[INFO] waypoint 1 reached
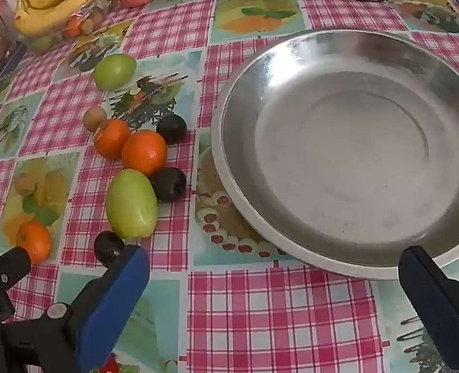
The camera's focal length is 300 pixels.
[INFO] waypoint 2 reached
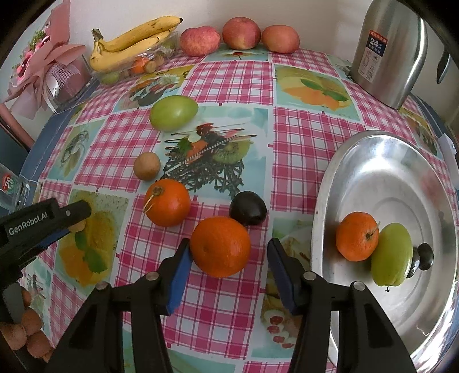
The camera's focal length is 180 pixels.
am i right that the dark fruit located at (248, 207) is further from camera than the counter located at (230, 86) Nope
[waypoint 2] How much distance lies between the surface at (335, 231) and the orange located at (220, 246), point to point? 0.090 meters
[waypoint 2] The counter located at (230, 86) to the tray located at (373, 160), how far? 0.196 meters
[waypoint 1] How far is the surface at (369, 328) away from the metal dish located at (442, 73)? 0.232 meters
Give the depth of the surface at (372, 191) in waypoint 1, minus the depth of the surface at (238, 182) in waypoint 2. 0.052 meters
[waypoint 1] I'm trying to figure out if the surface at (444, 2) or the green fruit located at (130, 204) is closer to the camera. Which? The green fruit located at (130, 204)
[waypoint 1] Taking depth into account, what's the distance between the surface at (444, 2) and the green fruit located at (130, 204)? 0.499 meters
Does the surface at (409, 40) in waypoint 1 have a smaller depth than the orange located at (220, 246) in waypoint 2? Nope
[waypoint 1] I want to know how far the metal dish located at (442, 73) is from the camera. 0.208 meters
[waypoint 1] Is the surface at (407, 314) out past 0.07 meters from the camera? Yep
